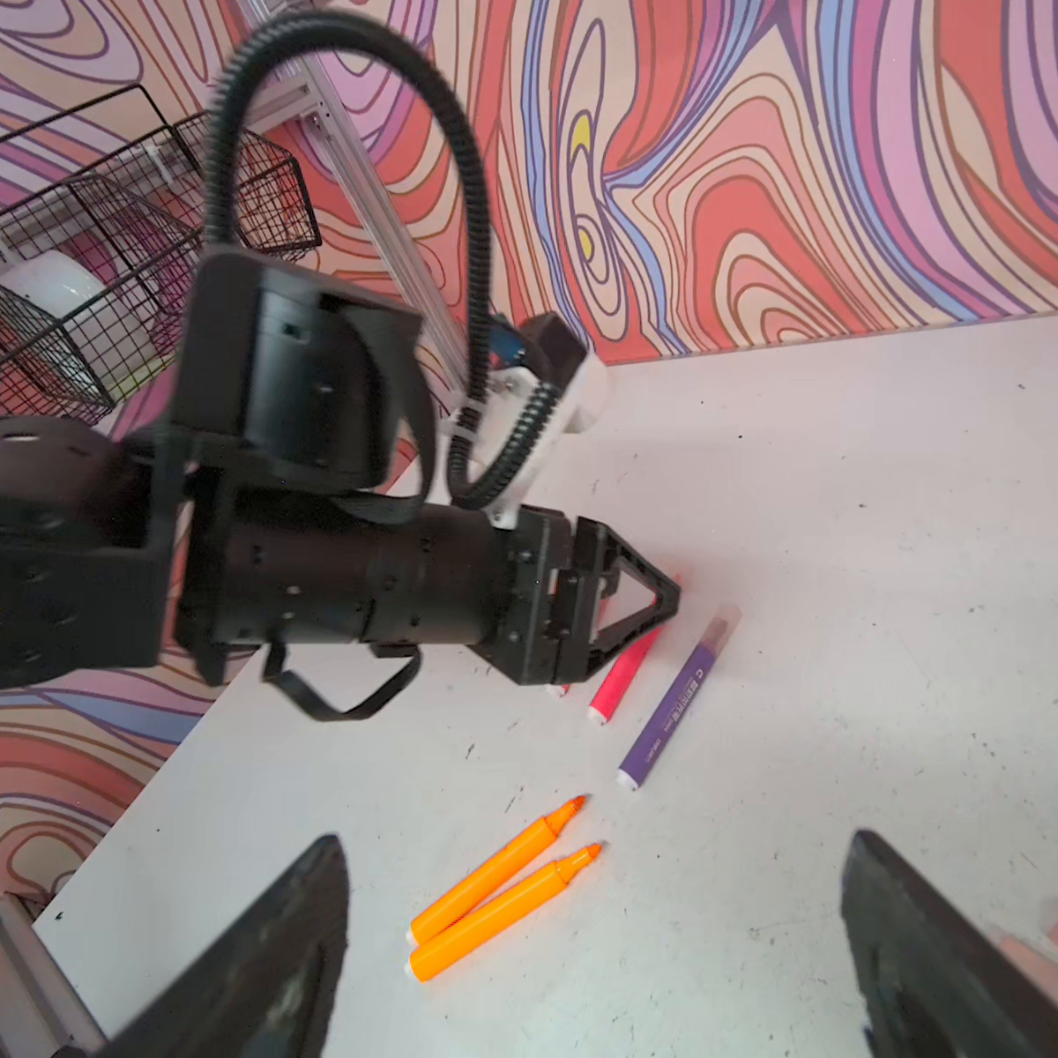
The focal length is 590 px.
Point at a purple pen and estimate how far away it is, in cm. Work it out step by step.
Pixel: (634, 769)
Edge pixels: (624, 785), (734, 606)
Size in pixels = sqrt((734 - 624)^2 + (785 - 606)^2) = 210 px
Actual size ≈ 14.0 cm
Depth = focal length * actual size / size in pixels = 590 * 14.0 / 210 = 39.3 cm
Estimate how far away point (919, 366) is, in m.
0.53
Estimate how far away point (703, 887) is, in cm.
31.4
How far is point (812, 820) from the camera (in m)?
0.32
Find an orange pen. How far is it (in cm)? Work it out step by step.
Pixel: (546, 883)
Edge pixels: (409, 973), (600, 846)
Size in pixels = sqrt((600 - 409)^2 + (973 - 846)^2) = 229 px
Actual size ≈ 12.3 cm
Depth = focal length * actual size / size in pixels = 590 * 12.3 / 229 = 31.7 cm
